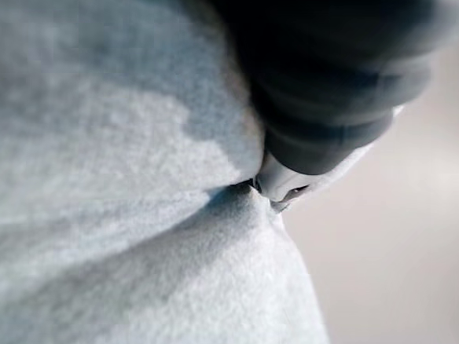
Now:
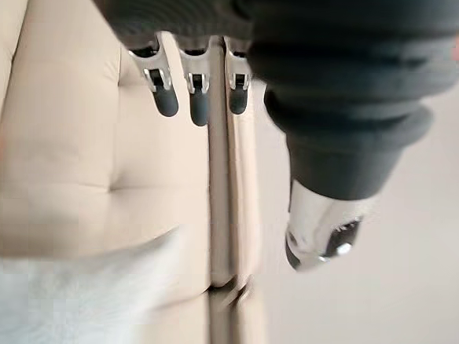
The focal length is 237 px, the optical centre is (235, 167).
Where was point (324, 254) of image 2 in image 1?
on the gripper
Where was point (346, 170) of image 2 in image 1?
on the gripper
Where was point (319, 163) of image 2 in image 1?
on the gripper
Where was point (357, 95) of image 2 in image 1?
on the gripper
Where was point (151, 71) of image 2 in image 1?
moved
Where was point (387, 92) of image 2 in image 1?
on the gripper
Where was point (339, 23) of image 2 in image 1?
on the gripper
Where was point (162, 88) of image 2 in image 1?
moved
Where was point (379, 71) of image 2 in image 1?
on the gripper
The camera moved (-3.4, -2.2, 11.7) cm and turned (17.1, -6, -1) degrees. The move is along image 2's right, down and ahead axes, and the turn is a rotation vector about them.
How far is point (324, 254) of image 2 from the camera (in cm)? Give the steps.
Same point in image 1: it moves with the camera, so can't triangulate
Estimated depth ≈ 8.9 cm
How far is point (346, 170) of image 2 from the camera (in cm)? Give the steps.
Same point in image 1: it moves with the camera, so can't triangulate
Estimated depth ≈ 6.6 cm
